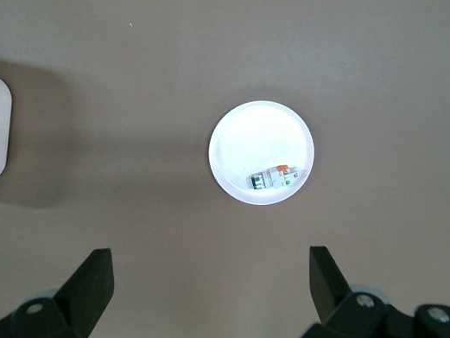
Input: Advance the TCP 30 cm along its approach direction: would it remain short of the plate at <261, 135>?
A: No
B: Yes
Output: B
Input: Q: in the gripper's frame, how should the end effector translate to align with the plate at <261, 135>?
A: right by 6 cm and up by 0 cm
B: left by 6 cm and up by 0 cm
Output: A
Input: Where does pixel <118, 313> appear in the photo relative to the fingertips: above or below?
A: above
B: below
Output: B
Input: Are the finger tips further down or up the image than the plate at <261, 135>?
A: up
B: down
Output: B
